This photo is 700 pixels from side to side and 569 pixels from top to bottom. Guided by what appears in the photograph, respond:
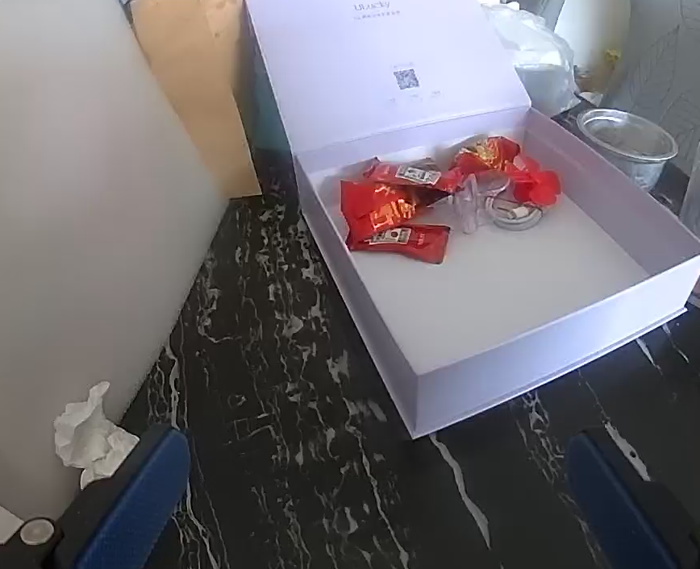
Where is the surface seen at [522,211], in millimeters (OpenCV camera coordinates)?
(136, -58, 374)

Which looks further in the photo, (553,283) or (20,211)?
(553,283)

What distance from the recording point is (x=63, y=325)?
0.244 m

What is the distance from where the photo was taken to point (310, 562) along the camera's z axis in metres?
0.221

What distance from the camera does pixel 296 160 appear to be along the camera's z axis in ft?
1.230

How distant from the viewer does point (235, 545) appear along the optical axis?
0.229 metres

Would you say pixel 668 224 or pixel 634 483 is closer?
pixel 634 483

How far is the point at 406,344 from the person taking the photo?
0.311 meters

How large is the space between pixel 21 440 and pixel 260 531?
13.6 cm

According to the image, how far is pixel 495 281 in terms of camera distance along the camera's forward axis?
341 millimetres

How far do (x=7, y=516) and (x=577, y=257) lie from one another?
405 mm

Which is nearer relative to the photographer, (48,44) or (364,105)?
(48,44)

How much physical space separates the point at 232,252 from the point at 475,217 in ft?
0.645

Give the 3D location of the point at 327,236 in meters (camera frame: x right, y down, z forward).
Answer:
(-0.016, -0.033, 0.343)

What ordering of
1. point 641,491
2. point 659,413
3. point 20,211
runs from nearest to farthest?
point 641,491
point 20,211
point 659,413

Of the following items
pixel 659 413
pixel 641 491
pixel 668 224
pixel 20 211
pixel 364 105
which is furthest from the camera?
pixel 364 105

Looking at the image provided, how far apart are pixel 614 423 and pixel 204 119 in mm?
378

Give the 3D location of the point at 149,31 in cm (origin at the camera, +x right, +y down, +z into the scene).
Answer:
(-15.9, -19.5, 32.7)

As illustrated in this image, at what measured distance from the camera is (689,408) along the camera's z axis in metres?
0.251

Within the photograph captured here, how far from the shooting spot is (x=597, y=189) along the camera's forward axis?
36.3cm

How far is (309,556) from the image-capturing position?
22.3 centimetres

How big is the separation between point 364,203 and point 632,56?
0.514 metres

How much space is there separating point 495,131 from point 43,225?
36.9 cm
